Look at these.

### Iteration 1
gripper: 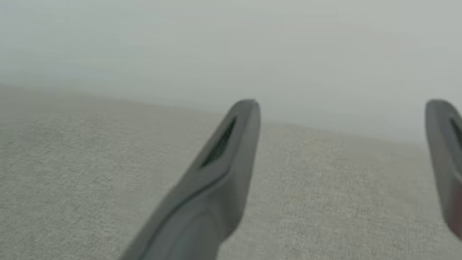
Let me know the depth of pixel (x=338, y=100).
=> 59.9 cm
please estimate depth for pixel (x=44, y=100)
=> 58.6 cm

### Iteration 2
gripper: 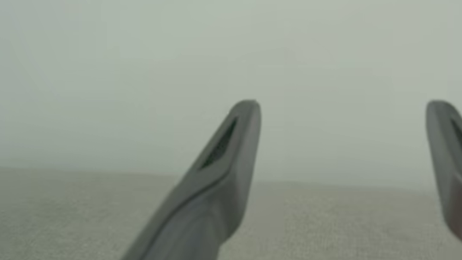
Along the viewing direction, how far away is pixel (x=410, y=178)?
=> 62.0 cm
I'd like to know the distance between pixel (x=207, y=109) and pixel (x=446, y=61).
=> 37.9 cm
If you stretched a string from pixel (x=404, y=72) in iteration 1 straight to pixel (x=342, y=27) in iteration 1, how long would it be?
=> 10.6 cm
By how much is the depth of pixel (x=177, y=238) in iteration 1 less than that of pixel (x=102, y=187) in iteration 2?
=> 49.0 cm
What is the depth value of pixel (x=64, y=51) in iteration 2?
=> 76.2 cm
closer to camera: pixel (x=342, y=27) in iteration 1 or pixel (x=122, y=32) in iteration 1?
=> pixel (x=342, y=27) in iteration 1
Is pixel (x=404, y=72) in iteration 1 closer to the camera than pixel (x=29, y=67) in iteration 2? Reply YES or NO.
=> YES
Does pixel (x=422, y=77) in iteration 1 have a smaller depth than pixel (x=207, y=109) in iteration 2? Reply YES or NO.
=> YES
